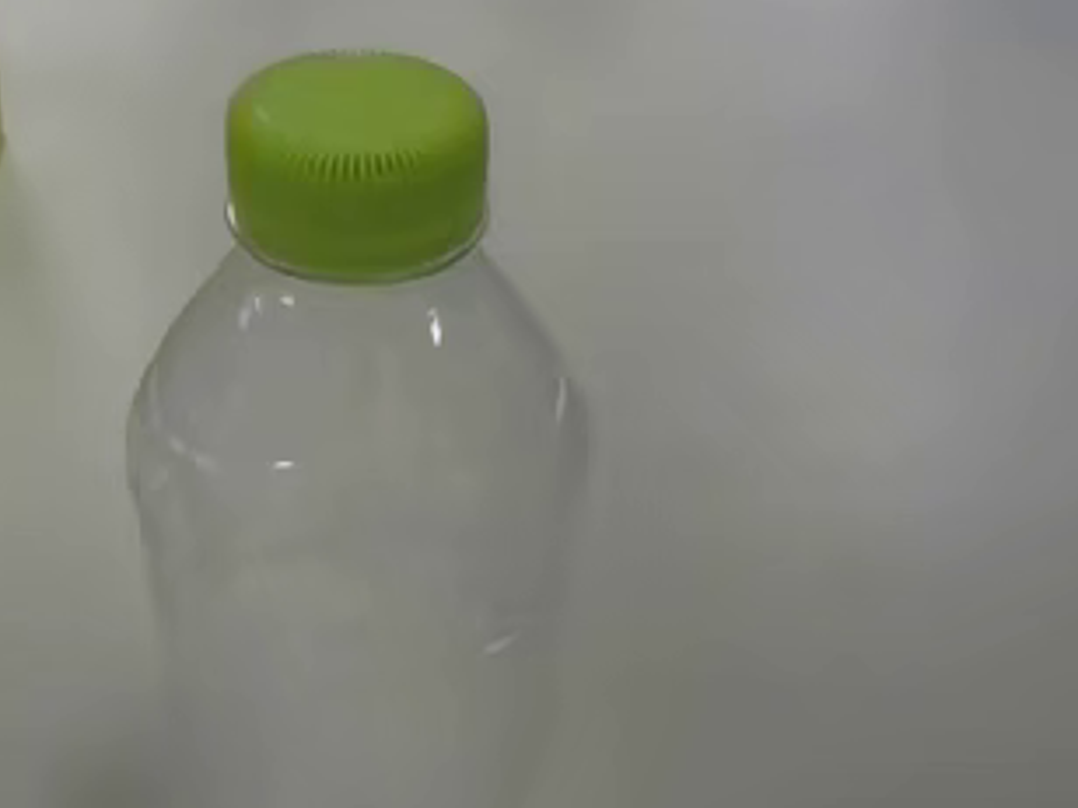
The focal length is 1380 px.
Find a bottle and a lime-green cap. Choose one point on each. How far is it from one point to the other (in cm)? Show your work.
Bottle: at (358, 494), depth ≈ 17.1 cm
Lime-green cap: at (316, 166), depth ≈ 15.2 cm
Difference across the image ≈ 3.7 cm
Depth difference = 17.1 - 15.2 = 1.9 cm
Straight-line distance = sqrt(difference across the image^2 + depth difference^2) = sqrt(3.7^2 + 1.9^2) = 4.2 cm
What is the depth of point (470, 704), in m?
0.21
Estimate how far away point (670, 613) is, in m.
0.38
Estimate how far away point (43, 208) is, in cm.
51.6
